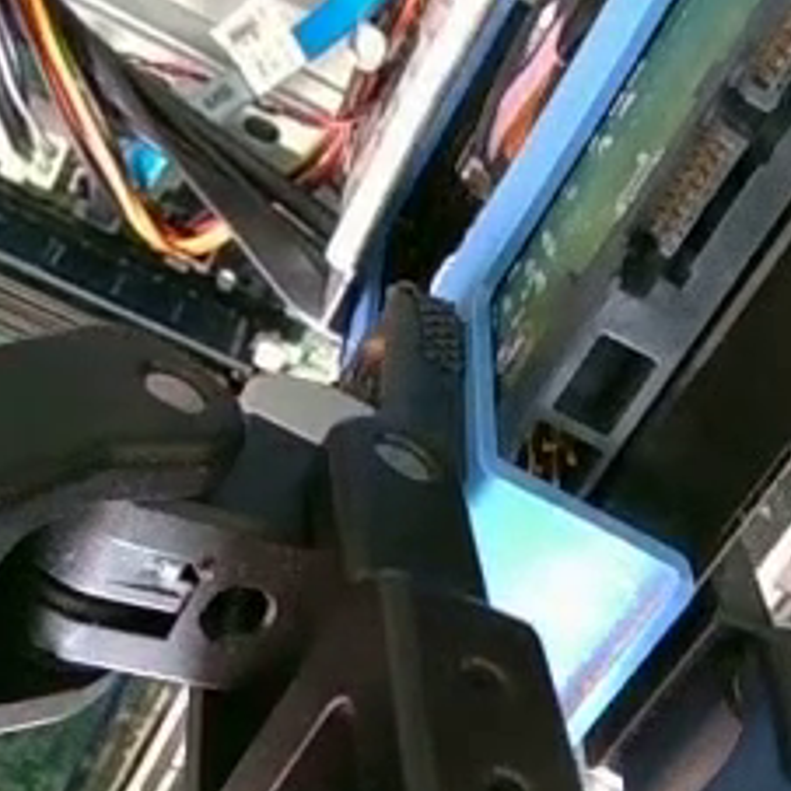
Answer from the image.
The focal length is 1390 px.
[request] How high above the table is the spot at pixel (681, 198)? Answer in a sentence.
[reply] It's 8.5 in up.
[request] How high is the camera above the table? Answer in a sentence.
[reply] The camera is at 13.6 in.
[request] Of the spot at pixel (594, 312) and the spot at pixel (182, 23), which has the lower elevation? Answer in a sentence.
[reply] The spot at pixel (182, 23) is lower.
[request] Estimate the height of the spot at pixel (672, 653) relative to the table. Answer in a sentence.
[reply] Its height is 9.2 in.
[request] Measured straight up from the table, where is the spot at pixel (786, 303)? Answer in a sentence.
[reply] Its height is 8.7 in.
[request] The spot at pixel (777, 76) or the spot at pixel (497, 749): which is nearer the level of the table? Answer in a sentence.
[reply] The spot at pixel (777, 76) is lower.
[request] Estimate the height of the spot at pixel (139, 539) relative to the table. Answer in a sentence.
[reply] It's 10.1 in up.
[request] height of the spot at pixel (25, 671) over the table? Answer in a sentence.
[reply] Its height is 10.2 in.
